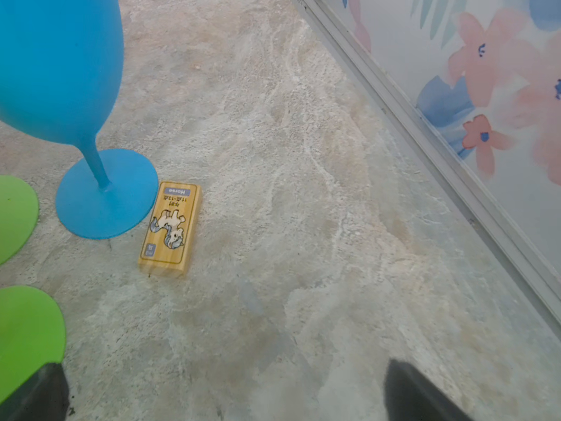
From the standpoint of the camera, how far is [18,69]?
11.7 centimetres

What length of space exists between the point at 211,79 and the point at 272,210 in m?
0.143

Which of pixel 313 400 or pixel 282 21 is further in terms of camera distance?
pixel 282 21

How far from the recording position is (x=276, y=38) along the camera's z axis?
14.05 inches

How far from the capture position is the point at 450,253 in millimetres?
256

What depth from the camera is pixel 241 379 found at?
0.663 ft

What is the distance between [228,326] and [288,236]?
0.223 feet

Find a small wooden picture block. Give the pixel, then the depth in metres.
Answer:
[171,227], 0.224 metres

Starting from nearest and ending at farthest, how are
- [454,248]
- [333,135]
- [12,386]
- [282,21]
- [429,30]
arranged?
1. [12,386]
2. [454,248]
3. [333,135]
4. [429,30]
5. [282,21]

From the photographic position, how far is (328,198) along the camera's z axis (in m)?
0.267

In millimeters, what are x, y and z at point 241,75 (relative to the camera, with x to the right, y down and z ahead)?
(-38, -119, 324)

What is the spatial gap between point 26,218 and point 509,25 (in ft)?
1.229

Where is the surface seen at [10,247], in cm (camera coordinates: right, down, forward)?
(-18.1, 2.3, 21.7)

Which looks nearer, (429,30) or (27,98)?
(27,98)

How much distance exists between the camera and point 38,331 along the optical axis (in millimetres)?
196

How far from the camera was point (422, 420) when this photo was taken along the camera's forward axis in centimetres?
8.7

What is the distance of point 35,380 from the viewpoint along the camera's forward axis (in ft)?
0.267

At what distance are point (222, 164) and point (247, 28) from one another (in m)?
0.173
